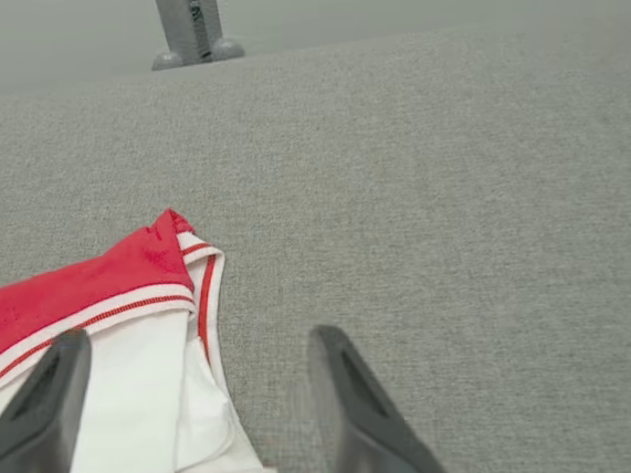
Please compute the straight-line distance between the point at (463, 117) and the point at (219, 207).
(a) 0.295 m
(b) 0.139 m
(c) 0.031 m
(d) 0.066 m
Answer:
b
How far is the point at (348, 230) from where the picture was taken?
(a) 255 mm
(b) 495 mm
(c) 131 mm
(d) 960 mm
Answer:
a
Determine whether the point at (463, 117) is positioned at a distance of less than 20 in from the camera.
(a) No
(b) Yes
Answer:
b
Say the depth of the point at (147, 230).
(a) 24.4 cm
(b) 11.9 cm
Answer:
a
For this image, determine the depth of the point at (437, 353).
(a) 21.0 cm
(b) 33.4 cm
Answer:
a
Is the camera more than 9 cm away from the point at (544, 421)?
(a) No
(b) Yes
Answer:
b
